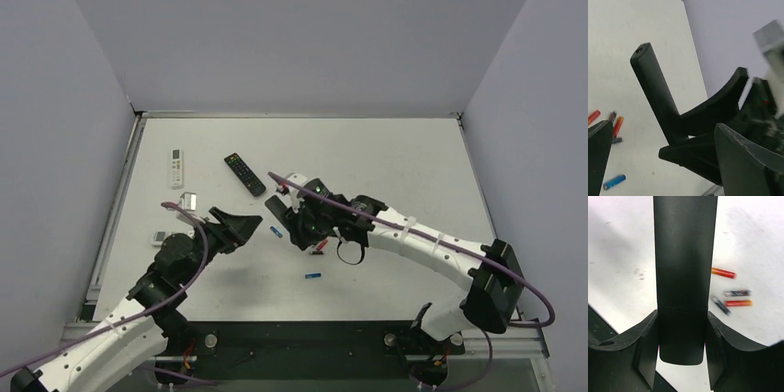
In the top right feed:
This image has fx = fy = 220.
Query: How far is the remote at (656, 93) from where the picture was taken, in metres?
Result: 0.223m.
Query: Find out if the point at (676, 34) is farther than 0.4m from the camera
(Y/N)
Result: Y.
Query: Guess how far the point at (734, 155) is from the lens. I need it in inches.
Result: 4.3in.
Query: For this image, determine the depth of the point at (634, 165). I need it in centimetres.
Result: 40.9cm.
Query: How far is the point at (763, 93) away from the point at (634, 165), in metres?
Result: 0.290m.
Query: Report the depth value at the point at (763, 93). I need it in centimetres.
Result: 21.6cm.
